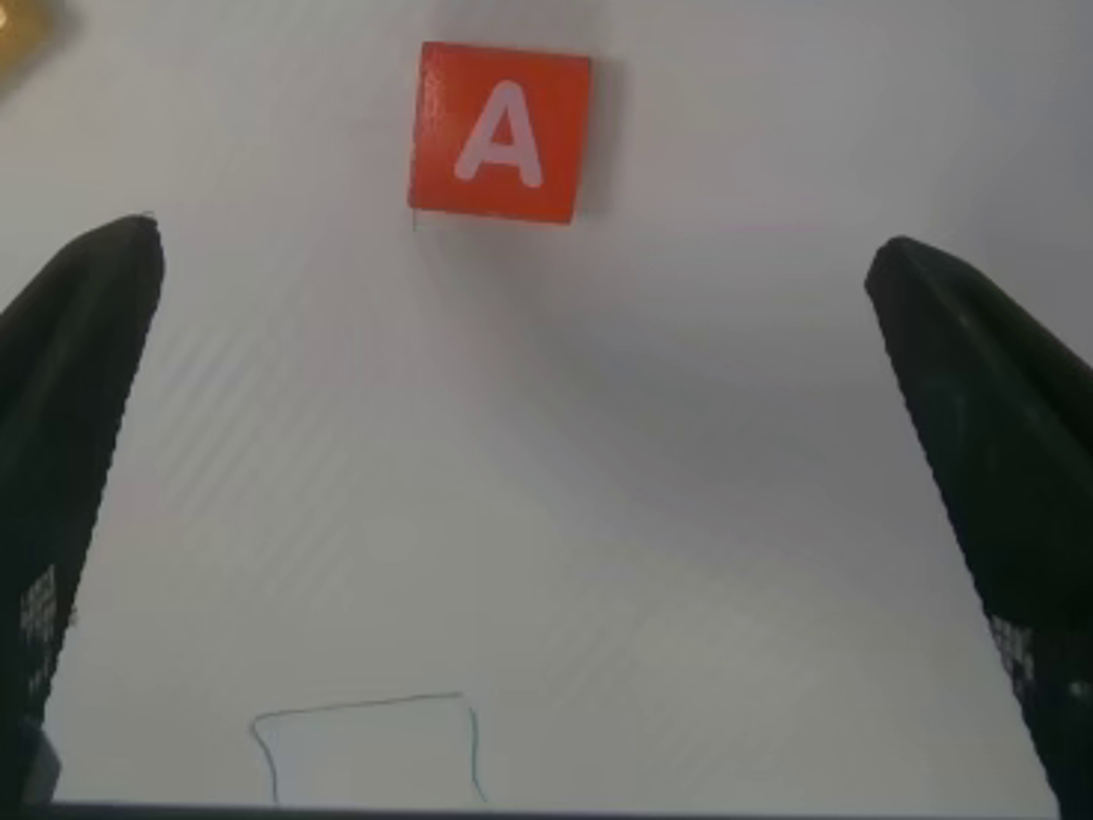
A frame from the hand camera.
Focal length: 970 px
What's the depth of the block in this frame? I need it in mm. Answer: 170 millimeters
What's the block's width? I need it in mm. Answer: 29 millimeters
